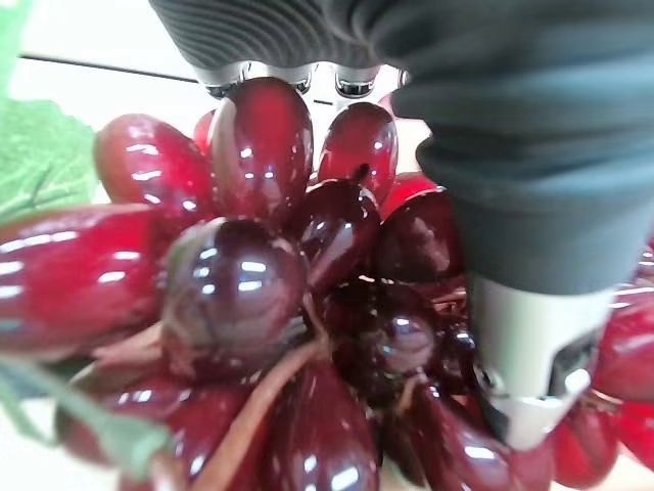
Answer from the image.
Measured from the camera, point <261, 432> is 0.070 m away.
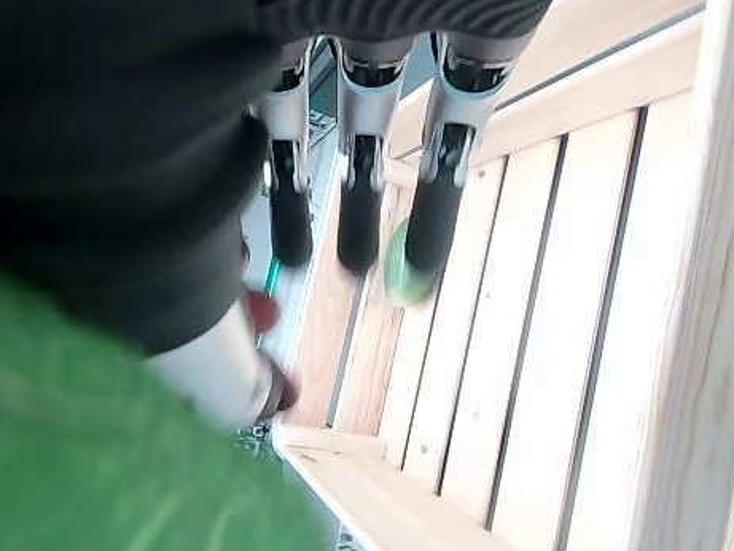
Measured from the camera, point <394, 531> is 0.375 m away.
